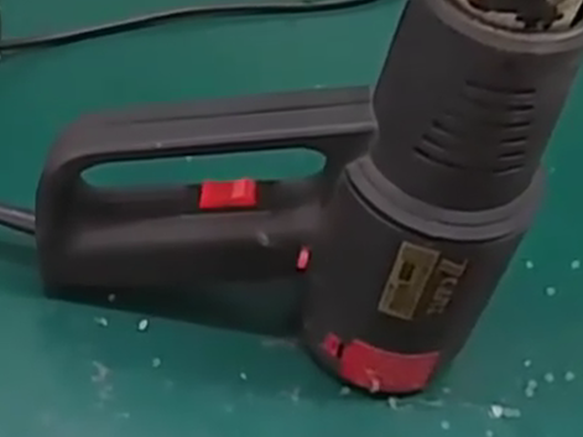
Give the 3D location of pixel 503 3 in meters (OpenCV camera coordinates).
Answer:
(0.058, -0.060, 0.252)

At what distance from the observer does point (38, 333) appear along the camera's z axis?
375mm

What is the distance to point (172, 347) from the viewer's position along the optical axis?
0.380 meters

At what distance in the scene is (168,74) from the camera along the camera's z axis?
1.648 feet

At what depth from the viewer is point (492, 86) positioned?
0.867 feet

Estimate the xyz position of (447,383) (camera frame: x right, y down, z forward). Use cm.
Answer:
(6.3, 6.7, 39.5)

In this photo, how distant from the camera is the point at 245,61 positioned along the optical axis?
1.687ft

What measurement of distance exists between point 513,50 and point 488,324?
0.613ft

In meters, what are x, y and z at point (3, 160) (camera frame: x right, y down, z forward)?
(-0.144, -0.028, 0.432)

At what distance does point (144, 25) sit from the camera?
509mm

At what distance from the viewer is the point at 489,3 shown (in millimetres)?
254

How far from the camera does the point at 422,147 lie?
0.288 meters

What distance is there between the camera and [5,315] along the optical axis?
377mm
